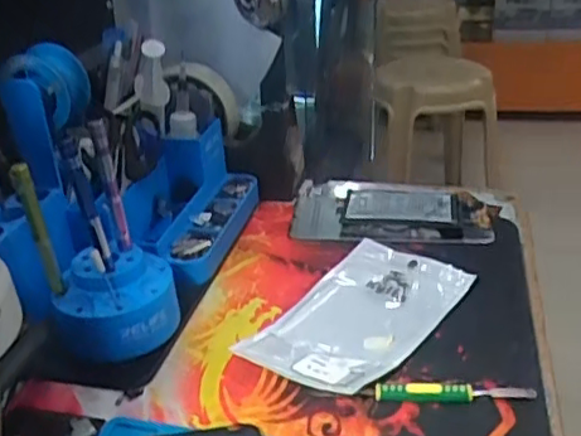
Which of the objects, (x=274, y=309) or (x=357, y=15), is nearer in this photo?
(x=274, y=309)

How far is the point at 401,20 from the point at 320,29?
473 mm

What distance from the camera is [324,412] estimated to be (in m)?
0.396

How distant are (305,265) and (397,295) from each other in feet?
0.253

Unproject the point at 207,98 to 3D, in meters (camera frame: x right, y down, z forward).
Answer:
(-0.067, -0.096, 0.584)

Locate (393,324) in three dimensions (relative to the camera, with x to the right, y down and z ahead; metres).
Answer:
(0.065, 0.067, 0.456)

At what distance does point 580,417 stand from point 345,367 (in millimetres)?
1164

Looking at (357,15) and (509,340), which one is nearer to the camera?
(509,340)

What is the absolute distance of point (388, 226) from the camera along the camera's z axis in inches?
22.37

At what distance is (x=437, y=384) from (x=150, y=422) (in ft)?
0.520

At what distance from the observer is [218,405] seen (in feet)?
1.324

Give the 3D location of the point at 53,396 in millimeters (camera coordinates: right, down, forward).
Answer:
(-137, 103, 416)

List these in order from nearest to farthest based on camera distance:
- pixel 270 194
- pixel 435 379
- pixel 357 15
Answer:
pixel 435 379 < pixel 270 194 < pixel 357 15

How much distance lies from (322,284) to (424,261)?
0.243 feet

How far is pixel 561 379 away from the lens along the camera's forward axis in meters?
1.371

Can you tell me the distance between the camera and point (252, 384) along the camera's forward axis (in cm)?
41.6

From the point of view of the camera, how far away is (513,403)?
0.396 m

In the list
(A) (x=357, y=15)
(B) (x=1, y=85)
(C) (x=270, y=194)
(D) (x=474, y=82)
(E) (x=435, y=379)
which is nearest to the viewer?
(E) (x=435, y=379)

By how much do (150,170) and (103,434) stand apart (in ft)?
0.734

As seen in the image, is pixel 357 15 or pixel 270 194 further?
pixel 357 15

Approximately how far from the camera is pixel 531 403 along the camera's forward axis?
0.396 metres

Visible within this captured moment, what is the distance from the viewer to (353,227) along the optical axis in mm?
570

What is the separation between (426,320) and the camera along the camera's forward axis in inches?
18.15
